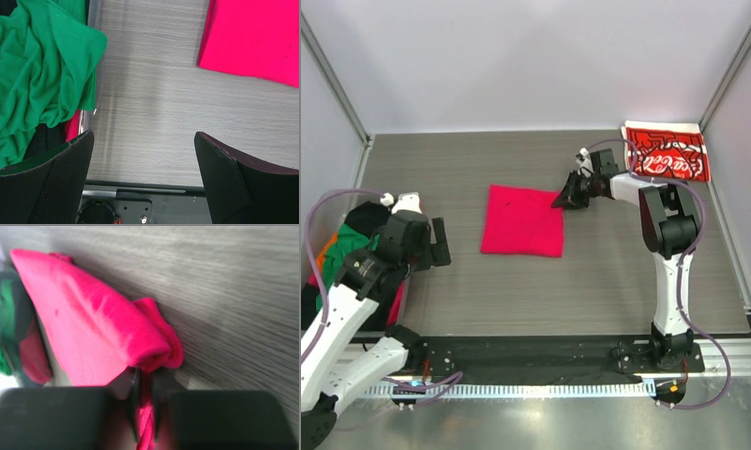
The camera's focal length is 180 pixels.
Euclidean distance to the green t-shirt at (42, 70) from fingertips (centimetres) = 17.7
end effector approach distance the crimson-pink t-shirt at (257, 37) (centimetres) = 22.6
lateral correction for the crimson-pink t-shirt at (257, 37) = right
